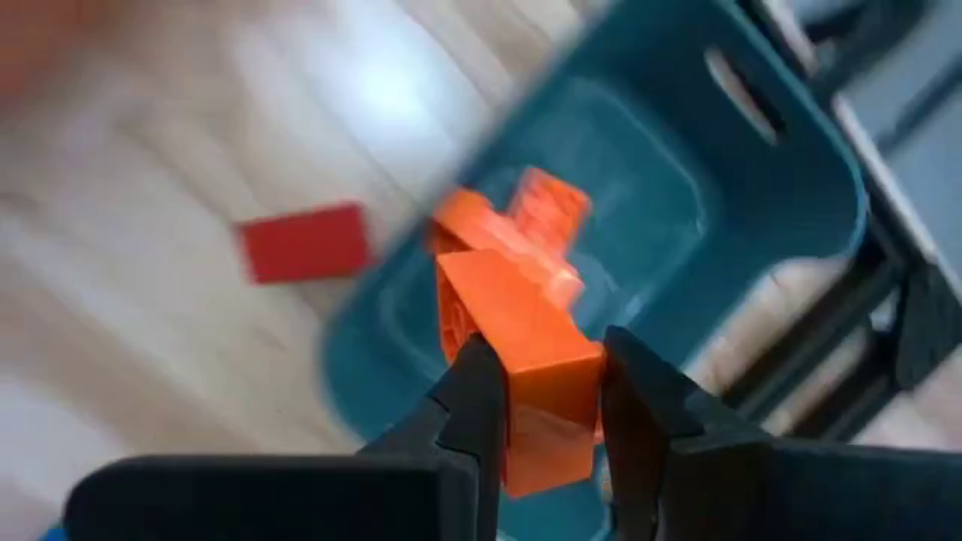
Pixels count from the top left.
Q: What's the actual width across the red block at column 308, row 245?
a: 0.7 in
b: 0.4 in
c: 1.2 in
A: c: 1.2 in
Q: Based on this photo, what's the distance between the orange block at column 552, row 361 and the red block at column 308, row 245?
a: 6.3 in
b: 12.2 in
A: a: 6.3 in
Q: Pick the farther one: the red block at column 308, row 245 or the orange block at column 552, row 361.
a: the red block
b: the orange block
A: a: the red block
